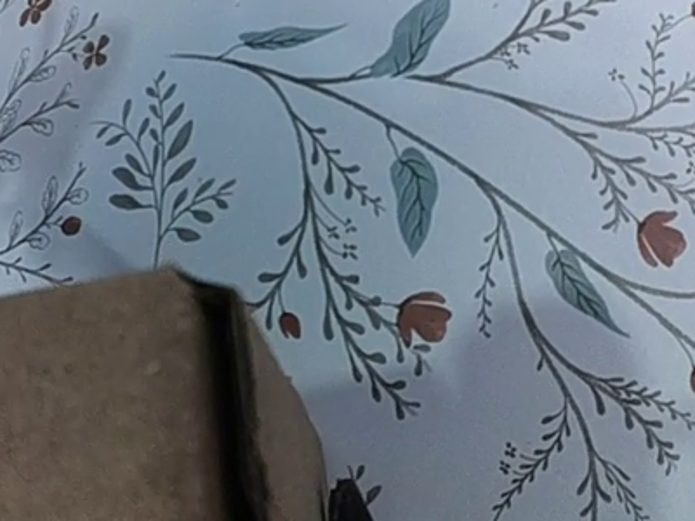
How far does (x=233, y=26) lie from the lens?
0.495 ft

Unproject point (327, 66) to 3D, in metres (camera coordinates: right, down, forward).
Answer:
(-0.005, -0.047, 0.140)

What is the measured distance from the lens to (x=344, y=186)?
0.135m

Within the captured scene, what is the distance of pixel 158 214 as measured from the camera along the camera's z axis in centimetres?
15.0

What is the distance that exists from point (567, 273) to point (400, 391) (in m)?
0.043

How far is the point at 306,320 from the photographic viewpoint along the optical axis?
0.439 feet

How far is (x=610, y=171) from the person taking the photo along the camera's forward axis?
4.60 inches

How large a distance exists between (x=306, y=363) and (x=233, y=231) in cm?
3.7

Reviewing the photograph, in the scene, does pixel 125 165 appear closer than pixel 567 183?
No

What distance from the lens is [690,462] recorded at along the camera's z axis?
104 mm

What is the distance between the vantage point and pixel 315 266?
0.442 feet

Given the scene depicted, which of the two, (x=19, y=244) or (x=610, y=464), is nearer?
(x=610, y=464)

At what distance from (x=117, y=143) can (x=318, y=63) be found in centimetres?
6.3

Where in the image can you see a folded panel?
(7,445)

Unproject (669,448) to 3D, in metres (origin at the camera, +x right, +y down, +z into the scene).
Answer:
(0.066, 0.040, 0.106)

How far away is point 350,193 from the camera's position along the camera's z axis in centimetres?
13.4

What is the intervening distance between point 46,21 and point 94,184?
0.238ft
